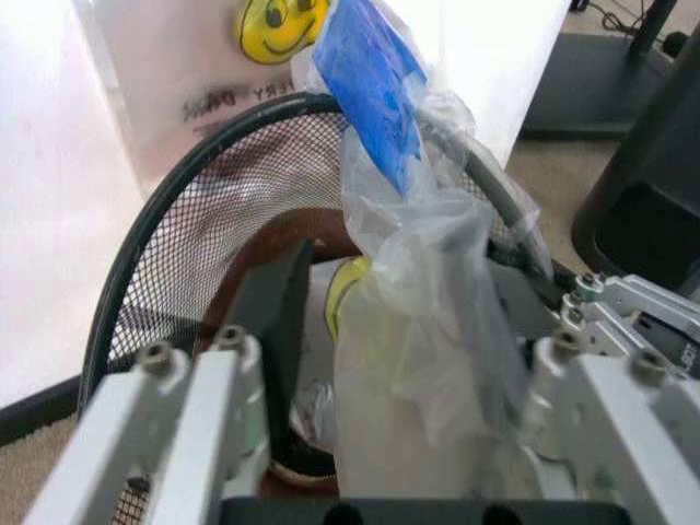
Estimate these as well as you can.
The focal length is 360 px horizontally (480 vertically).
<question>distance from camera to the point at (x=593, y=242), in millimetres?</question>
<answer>It's roughly 719 millimetres from the lens.</answer>
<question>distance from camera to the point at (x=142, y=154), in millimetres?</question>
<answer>It's roughly 334 millimetres from the lens.</answer>
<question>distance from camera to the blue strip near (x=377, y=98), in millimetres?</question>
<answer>It's roughly 164 millimetres from the lens.</answer>
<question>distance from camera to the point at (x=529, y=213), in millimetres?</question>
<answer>It's roughly 186 millimetres from the lens.</answer>
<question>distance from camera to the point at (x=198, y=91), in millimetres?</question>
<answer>It's roughly 326 millimetres from the lens.</answer>
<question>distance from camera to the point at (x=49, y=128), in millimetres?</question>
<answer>It's roughly 295 millimetres from the lens.</answer>
